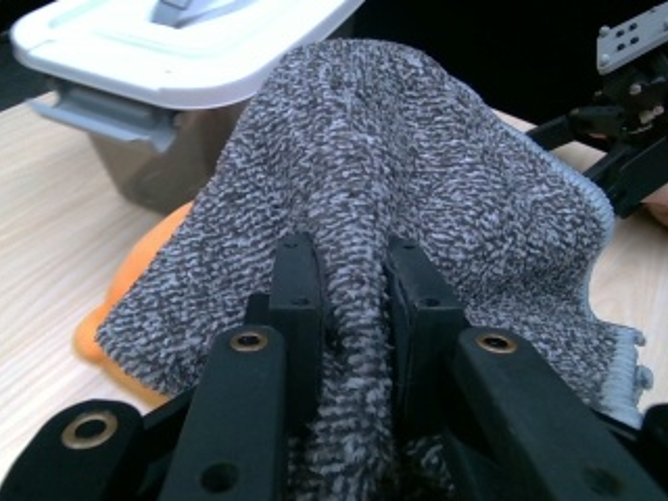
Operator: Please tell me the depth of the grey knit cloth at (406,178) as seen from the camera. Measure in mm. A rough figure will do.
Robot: 115 millimetres
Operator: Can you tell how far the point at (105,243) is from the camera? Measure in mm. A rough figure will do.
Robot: 325 millimetres
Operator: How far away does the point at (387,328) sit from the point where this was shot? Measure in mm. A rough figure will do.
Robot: 87 millimetres
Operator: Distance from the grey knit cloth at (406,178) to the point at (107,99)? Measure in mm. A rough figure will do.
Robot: 205 millimetres
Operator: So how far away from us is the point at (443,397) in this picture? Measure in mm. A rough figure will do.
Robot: 78 millimetres
